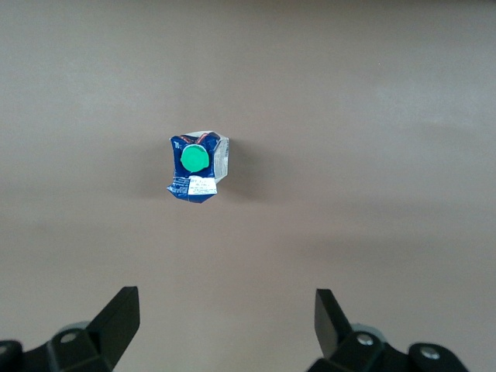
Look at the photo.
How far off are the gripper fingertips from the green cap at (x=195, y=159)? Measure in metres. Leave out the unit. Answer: 0.229
